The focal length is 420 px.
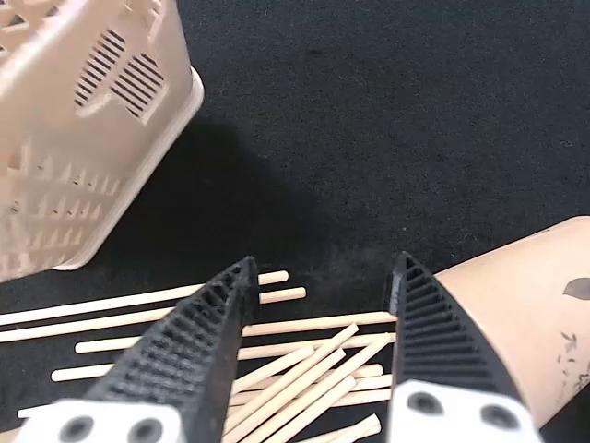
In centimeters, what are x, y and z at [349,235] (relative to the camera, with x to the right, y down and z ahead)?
(3.5, 1.2, 24.2)

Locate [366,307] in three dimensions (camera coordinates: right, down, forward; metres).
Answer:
(0.041, 0.049, 0.225)

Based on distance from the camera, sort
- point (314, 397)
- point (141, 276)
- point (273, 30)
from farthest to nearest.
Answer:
point (273, 30), point (141, 276), point (314, 397)

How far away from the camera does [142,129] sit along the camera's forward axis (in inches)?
8.57

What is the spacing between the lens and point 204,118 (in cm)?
29.6

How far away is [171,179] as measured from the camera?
0.28m

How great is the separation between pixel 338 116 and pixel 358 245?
0.09 m

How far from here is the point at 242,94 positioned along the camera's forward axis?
0.980 ft

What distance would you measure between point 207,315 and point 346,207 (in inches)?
6.10

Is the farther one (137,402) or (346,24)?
(346,24)

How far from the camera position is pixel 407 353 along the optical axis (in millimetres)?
93

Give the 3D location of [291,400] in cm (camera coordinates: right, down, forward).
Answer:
(0.1, 9.0, 20.5)

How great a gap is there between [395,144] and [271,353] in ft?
0.47

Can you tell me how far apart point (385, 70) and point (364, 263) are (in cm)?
13.7

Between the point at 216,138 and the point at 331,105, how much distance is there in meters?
0.08

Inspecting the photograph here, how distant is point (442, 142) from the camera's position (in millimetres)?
257

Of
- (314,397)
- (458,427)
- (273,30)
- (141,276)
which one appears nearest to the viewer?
(458,427)

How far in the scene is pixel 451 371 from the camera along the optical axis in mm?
87

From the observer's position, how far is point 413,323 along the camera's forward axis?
10.2 centimetres

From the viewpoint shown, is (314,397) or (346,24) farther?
(346,24)

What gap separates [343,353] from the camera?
211mm

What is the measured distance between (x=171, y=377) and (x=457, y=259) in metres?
0.18

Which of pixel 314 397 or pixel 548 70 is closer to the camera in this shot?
pixel 314 397
